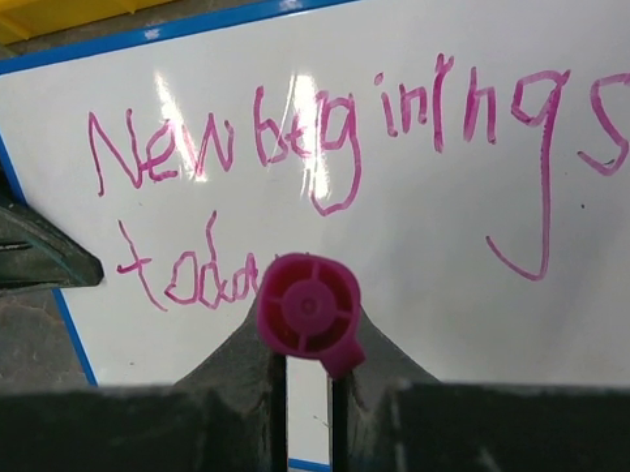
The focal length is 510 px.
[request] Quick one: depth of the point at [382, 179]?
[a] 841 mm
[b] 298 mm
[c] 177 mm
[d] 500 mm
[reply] [c] 177 mm
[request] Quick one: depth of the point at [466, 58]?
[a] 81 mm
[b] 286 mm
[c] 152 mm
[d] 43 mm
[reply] [c] 152 mm
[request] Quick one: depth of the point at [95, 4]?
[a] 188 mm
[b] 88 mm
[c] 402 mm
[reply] [c] 402 mm
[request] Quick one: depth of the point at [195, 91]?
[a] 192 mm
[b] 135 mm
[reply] [a] 192 mm
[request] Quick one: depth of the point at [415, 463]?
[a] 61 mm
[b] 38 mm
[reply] [b] 38 mm
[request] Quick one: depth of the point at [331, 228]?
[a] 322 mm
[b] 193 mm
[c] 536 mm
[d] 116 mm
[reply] [b] 193 mm
